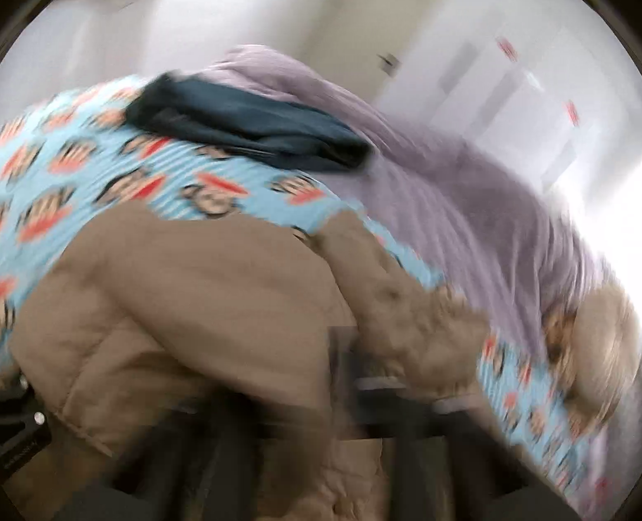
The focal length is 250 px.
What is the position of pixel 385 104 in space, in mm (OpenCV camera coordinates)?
(498, -1201, 1637)

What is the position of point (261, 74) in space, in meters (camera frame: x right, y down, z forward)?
(-0.160, -0.515, 0.546)

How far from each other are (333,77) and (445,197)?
6.610ft

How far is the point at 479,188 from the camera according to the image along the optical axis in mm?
604

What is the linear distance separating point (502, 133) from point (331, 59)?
162.4cm

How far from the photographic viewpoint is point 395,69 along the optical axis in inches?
59.03

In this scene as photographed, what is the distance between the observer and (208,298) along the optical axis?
8.2 centimetres

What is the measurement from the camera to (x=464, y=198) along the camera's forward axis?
623mm

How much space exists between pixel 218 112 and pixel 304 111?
0.181 metres

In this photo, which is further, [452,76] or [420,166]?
[452,76]

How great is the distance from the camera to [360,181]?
0.451 m

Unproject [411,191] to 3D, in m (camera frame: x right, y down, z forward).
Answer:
(0.214, -0.165, 0.560)

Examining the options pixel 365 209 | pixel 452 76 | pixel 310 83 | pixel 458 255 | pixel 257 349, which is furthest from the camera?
pixel 452 76

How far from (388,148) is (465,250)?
33.8cm

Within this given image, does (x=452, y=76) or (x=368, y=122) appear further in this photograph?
(x=452, y=76)

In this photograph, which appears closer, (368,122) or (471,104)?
(368,122)

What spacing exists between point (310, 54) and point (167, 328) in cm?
269.5

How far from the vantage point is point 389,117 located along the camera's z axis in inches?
27.06

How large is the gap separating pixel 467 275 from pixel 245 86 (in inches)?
26.87

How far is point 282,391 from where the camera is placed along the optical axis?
72 millimetres

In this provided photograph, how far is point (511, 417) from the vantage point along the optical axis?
0.849ft

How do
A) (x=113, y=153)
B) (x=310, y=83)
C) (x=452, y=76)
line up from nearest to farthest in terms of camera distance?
(x=113, y=153)
(x=310, y=83)
(x=452, y=76)

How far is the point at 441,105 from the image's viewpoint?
1466 mm
